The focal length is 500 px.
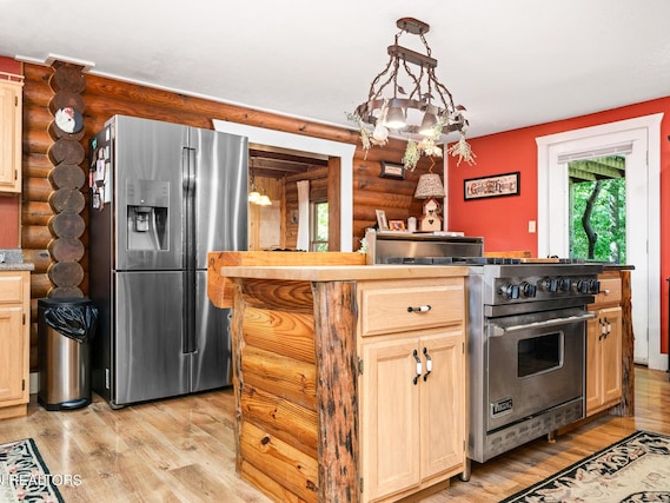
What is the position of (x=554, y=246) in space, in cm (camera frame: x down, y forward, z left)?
(-5, 535, -237)

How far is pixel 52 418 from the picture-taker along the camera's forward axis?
124 inches

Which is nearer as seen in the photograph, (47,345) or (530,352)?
(530,352)

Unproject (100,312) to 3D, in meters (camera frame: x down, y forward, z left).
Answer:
(0.43, 3.58, 1.64)

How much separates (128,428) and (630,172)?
4.71 m

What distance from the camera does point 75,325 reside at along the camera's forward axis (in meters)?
3.34

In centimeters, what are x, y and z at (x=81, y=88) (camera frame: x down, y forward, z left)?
(-123, 387, 191)

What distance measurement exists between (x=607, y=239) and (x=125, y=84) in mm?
4685

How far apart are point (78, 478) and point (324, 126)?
13.4ft

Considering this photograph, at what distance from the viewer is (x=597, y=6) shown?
2849mm

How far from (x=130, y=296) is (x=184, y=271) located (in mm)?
394

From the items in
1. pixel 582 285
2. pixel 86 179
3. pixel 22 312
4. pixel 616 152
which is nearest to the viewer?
pixel 582 285

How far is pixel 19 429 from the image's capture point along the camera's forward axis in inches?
116

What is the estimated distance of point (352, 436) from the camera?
5.62ft

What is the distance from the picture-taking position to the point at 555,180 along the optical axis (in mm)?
5345

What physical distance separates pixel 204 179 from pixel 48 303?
1309mm

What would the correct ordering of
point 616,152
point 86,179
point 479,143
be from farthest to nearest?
point 479,143 → point 616,152 → point 86,179

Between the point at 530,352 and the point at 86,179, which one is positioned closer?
the point at 530,352

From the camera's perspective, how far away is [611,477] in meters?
2.20

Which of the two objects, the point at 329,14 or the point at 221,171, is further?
the point at 221,171

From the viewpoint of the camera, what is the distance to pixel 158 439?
2753 mm

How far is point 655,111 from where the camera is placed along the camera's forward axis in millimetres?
4506

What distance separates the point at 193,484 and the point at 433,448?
41.2 inches
